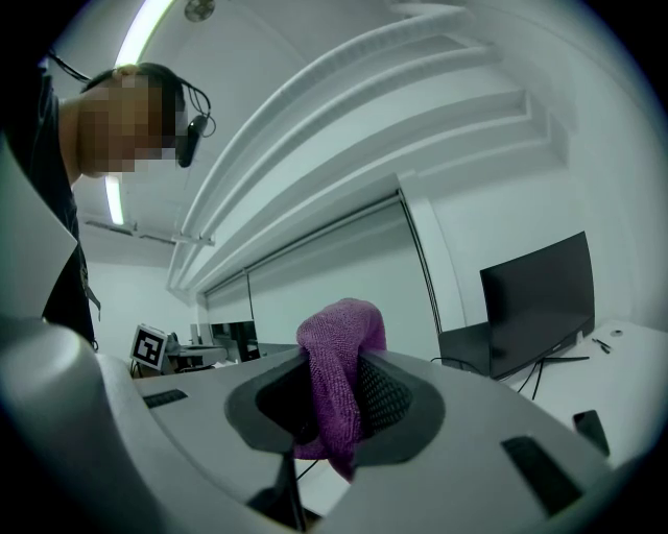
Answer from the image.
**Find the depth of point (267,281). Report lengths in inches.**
59.3

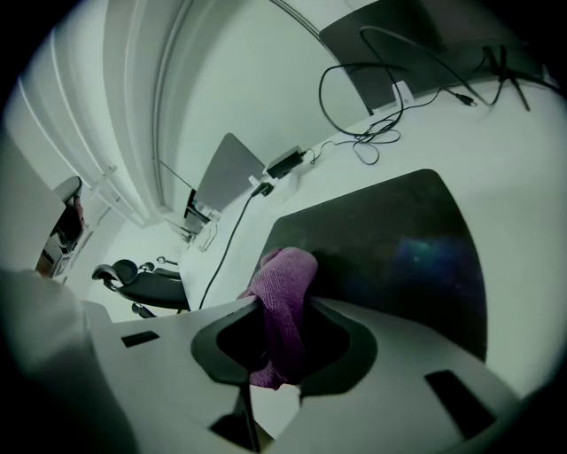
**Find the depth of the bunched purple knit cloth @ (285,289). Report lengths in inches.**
3.7

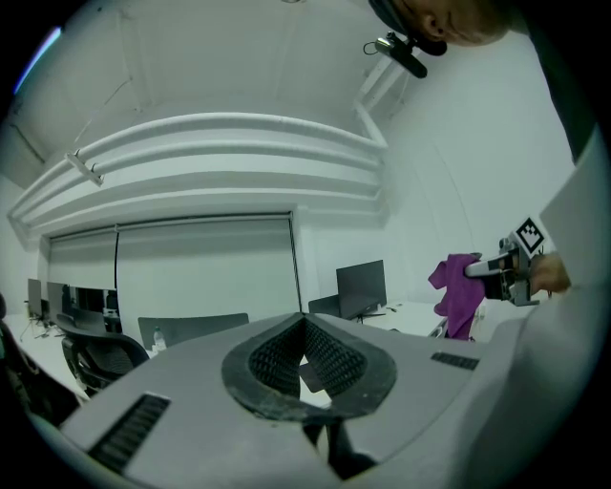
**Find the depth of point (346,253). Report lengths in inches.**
49.6

